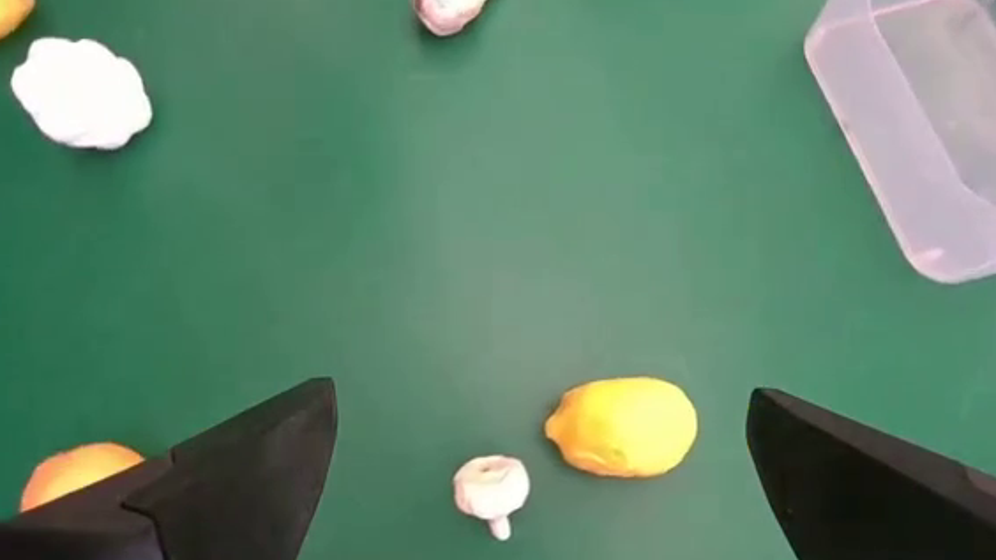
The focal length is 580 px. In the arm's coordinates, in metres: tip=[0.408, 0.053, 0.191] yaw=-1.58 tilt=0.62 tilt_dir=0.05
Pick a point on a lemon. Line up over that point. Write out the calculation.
Lemon: pixel (620, 426)
Where the gripper would land: (530, 443)
Error right in the image ≈ 0.040 m
Error up in the image ≈ 0.005 m
Image right, in the arm's axes = (cos(yaw), sin(yaw)) = (cos(-1.58), sin(-1.58)) = (-0.009, -1.000)
Image up, in the arm's axes = (-sin(yaw), cos(yaw)) = (1.000, -0.009)
Move = error right × image right + error up × image up = 0.040 × (-0.009, -1.000) + 0.005 × (1.000, -0.009) = (0.005, -0.040) m
Target = tip + move = (0.408, 0.053) + (0.005, -0.040) = (0.413, 0.013) m
Distance to move = √(0.005² + (-0.040)²) = 0.040 m
Lined up already (within 0.02 m)? 0.040 ≥ 0.02, so no
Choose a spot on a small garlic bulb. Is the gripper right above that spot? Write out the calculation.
Small garlic bulb: pixel (490, 479)
Where the gripper would land: (530, 443)
Error right in the image ≈ -0.020 m
Error up in the image ≈ -0.018 m
Image right, in the arm's axes = (cos(yaw), sin(yaw)) = (cos(-1.58), sin(-1.58)) = (-0.009, -1.000)
Image up, in the arm's axes = (-sin(yaw), cos(yaw)) = (1.000, -0.009)
Move = error right × image right + error up × image up = -0.020 × (-0.009, -1.000) + (-0.018) × (1.000, -0.009) = (-0.018, 0.020) m
Target = tip + move = (0.408, 0.053) + (-0.018, 0.020) = (0.390, 0.073) m
Distance to move = √((-0.018)² + 0.020²) = 0.027 m
Lined up (within 0.02 m)? 0.027 ≥ 0.02, so no
